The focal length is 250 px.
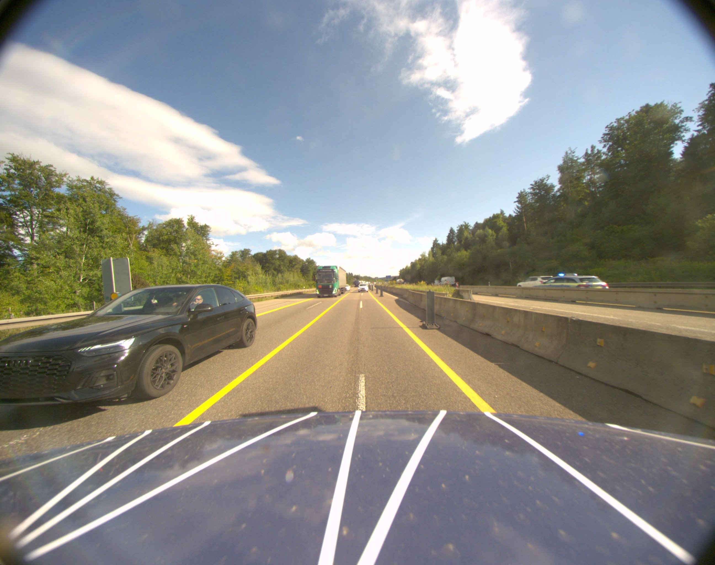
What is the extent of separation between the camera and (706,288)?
1967 cm

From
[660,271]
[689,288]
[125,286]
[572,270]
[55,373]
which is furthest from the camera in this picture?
[572,270]

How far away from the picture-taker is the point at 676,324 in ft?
24.6

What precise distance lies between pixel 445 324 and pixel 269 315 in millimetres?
9571

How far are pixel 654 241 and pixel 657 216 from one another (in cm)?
1109

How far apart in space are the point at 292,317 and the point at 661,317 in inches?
580

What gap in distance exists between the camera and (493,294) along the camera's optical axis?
73.9 feet

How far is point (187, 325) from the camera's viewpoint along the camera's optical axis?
430cm

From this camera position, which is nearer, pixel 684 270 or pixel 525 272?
pixel 684 270

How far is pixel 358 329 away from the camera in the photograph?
9.04 meters

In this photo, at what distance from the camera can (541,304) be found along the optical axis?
46.3ft

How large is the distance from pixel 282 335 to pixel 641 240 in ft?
162

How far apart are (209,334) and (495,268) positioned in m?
56.9

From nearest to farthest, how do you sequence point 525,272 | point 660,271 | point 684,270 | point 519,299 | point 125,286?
point 125,286, point 519,299, point 684,270, point 660,271, point 525,272

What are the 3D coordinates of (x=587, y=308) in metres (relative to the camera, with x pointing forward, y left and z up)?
(11.91, -10.86, -1.08)

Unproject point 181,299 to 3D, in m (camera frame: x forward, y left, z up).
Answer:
(4.69, 3.31, -0.27)

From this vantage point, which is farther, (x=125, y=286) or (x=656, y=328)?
(x=125, y=286)

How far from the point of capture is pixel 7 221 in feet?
123

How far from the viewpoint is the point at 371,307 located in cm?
1711

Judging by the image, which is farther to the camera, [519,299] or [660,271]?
[660,271]

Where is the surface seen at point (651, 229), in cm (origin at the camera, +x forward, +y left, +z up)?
(3686, -4295, 825)

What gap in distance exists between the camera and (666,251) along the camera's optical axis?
3508 centimetres

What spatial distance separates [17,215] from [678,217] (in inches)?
4228
